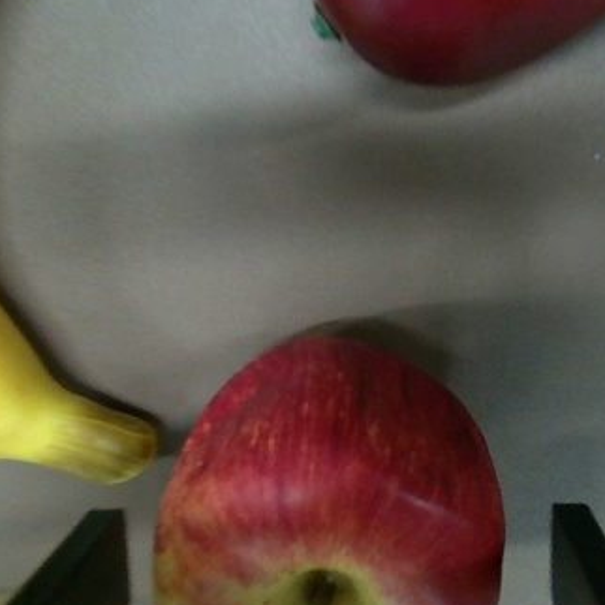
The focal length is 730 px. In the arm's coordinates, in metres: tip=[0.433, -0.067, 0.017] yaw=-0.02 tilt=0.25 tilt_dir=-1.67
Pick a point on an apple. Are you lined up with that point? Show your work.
Apple: at (331, 532)
Where the gripper would land: (343, 523)
Gap right in the image ≈ 0.001 m
Gap up in the image ≈ 0.027 m
Image right, in the arm's axes = (cos(yaw), sin(yaw)) = (cos(-0.02), sin(-0.02)) = (1.000, -0.020)
Image up, in the arm's axes = (-sin(yaw), cos(yaw)) = (0.020, 1.000)
Move = gap right × image right + gap up × image up = 0.001 × (1.000, -0.020) + 0.027 × (0.020, 1.000) = (0.002, 0.027) m
Goal = tip + move = (0.433, -0.067) + (0.002, 0.027) = (0.435, -0.040) m
Length of the move = √(0.002² + 0.027²) = 0.027 m
Lined up (within 0.02 m)? 0.027 ≥ 0.02, so no
